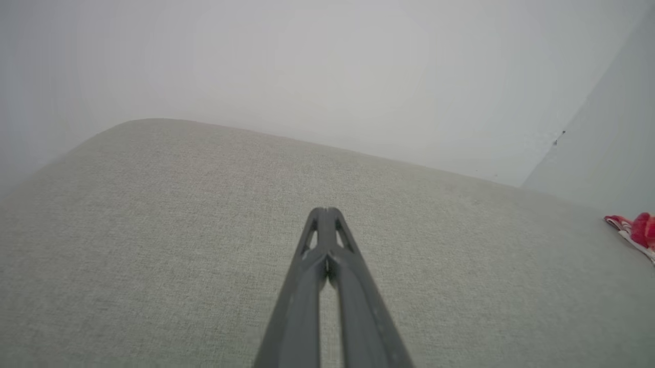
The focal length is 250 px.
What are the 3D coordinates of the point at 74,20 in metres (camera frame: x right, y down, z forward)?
(-0.462, -0.288, 0.431)

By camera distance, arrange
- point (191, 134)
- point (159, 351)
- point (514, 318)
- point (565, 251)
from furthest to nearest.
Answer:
point (191, 134)
point (565, 251)
point (514, 318)
point (159, 351)

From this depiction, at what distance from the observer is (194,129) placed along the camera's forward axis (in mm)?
422

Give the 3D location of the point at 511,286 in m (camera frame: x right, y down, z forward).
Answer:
(0.189, 0.113, 0.248)

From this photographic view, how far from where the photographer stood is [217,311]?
0.183 metres

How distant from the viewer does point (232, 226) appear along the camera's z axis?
0.804 ft

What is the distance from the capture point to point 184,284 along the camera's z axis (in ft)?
0.632

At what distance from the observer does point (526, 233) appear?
319 millimetres

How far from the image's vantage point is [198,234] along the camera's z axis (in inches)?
9.07

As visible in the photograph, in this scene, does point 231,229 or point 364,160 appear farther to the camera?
point 364,160

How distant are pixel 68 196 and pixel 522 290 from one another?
47.0cm

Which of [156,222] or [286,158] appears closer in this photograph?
[156,222]

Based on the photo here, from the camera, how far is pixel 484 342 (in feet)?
0.662

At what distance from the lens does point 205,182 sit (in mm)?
295

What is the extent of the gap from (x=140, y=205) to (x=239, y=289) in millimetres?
141

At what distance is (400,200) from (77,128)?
27.47 inches

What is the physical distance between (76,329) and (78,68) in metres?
0.554

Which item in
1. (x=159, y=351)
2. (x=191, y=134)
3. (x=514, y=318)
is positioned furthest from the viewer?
(x=191, y=134)

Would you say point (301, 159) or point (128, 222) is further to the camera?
point (301, 159)

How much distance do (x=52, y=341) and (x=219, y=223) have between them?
0.135 meters

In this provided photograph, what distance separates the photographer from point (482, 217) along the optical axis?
1.082 ft

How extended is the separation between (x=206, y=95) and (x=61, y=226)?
0.365 m

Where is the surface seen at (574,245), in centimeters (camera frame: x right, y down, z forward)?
(33.2, 9.2, 32.0)
